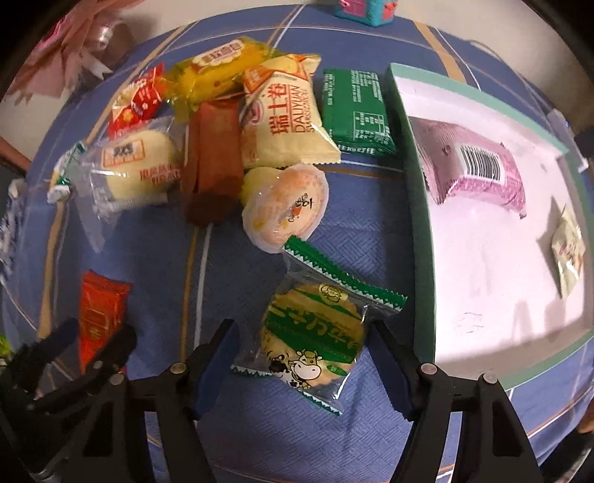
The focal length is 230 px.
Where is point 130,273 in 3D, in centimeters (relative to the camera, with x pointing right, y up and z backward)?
(-12.8, -0.9, -13.6)

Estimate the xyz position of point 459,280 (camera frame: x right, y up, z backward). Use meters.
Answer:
(0.103, -0.013, -0.123)

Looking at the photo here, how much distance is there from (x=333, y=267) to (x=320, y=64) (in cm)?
19.8

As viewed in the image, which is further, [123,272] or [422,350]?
[123,272]

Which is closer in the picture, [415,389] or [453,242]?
[415,389]

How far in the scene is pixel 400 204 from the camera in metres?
0.13

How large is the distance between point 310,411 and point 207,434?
0.250 feet

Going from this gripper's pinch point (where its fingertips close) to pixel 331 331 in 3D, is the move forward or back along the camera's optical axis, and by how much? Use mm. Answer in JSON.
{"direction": "back", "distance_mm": 25}

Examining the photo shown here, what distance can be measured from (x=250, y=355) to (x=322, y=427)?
0.07 meters

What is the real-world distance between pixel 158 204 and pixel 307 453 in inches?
8.02

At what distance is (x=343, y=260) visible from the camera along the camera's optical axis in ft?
0.43

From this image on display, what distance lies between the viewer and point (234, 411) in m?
0.12

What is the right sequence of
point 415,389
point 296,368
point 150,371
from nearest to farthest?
point 415,389 → point 296,368 → point 150,371

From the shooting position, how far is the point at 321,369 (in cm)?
10.2

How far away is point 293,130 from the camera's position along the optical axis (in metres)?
0.12

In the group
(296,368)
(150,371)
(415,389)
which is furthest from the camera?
(150,371)

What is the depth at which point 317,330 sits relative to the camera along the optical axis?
10.5cm

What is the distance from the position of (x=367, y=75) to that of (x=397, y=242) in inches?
5.28

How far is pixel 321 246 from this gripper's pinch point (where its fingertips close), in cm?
4.6

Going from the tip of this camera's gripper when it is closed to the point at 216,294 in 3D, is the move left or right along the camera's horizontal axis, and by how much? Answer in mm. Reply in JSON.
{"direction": "left", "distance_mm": 52}

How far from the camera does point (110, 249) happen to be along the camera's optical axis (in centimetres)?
14.0

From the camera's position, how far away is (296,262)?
0.11 meters

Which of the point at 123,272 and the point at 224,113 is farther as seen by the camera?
the point at 123,272

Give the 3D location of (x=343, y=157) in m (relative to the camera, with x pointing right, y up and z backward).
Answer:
(0.029, 0.069, -0.141)

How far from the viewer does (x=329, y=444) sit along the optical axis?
111 millimetres

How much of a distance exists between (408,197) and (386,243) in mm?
36

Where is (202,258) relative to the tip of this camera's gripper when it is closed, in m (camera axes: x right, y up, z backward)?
(-0.063, 0.038, -0.006)
